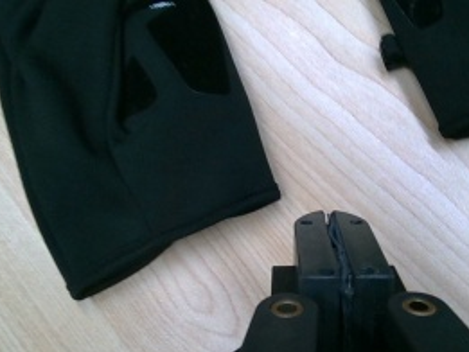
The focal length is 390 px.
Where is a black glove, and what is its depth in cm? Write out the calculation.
Position in the image: (142, 160)
Edges: (16, 152), (237, 77)
Span in pixels = √((237 - 16)² + (152 - 77)²) = 233 px
Physical span ≈ 9.4 cm
Distance = focal length × physical span / span in pixels = 390 × 9.4 / 233 = 15.7 cm
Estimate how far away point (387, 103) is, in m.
0.168
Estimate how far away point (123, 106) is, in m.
0.157
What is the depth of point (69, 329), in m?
0.155
